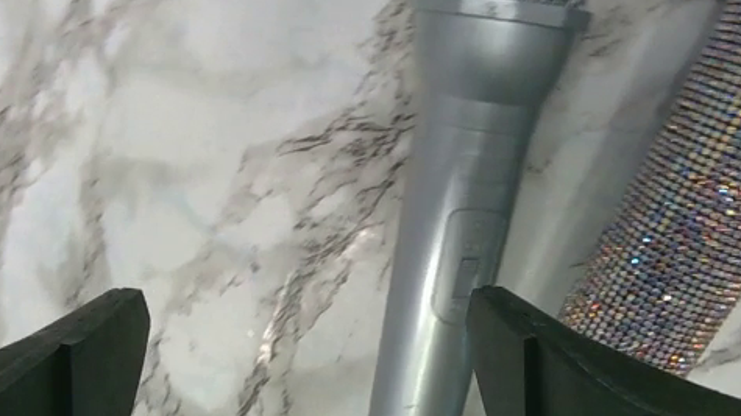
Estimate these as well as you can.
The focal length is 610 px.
**Which is nearer to the fingertips of the gripper, the microphone at pixel <503, 17> or the mic at pixel <735, 161>? Answer in JSON.**
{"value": "microphone"}

